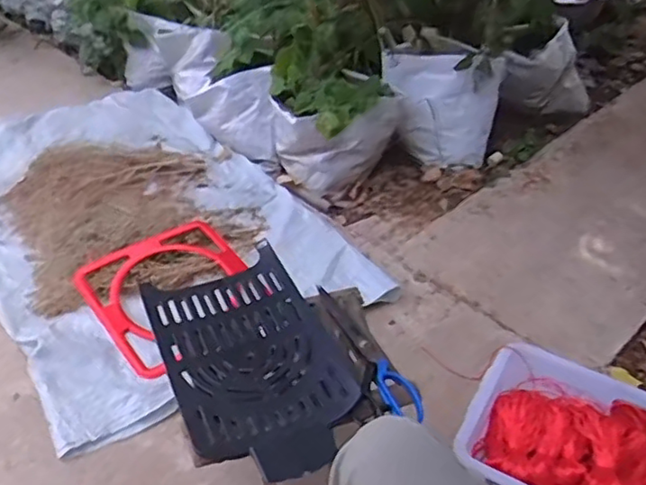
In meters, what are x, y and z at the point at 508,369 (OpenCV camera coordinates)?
(0.349, 0.239, 1.158)

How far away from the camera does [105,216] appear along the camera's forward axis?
1.54 m

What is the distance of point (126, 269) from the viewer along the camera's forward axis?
4.525 feet

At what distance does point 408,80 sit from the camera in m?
1.73

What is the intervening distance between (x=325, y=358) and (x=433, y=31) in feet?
3.65

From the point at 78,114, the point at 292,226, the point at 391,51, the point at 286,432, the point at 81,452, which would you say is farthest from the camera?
the point at 78,114

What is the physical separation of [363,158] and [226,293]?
0.82m

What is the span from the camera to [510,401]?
112.1cm

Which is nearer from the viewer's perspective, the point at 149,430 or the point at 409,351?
the point at 149,430

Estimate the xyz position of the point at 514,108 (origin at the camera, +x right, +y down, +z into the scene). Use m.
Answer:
(0.614, -0.427, 2.023)

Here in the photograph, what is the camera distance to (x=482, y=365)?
1233 mm

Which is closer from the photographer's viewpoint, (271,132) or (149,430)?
(149,430)

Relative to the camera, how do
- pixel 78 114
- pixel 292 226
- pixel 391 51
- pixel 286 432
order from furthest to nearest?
pixel 78 114 > pixel 391 51 > pixel 292 226 > pixel 286 432

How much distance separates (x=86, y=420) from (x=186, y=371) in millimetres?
356

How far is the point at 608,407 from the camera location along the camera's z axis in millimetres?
1117

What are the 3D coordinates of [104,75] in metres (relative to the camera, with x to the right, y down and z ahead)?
(-0.852, -0.646, 2.416)

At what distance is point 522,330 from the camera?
1.34m

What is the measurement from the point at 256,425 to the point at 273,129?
1.16 m

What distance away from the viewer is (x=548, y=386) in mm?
1149

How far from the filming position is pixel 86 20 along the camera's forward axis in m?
2.26

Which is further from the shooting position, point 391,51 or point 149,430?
point 391,51

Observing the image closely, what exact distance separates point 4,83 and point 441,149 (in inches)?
63.24

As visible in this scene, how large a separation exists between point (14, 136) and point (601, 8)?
203.7cm
